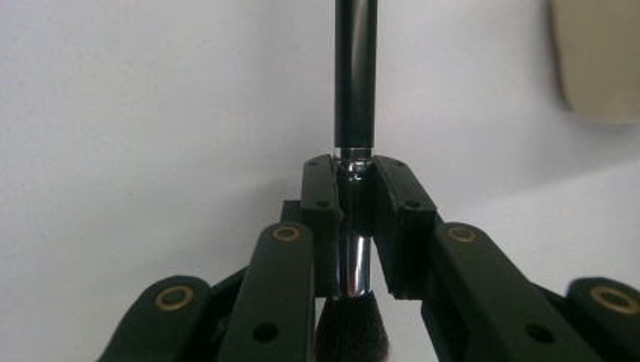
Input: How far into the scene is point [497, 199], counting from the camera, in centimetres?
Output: Estimated at 15.7 centimetres.
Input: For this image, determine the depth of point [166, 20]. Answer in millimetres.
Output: 120 millimetres, roughly.
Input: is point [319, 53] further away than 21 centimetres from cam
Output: no
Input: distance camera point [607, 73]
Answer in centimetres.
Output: The depth is 13.0 centimetres.
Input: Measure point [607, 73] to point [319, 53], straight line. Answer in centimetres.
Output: Close to 11.6 centimetres.
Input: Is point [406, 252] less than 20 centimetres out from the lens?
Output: yes
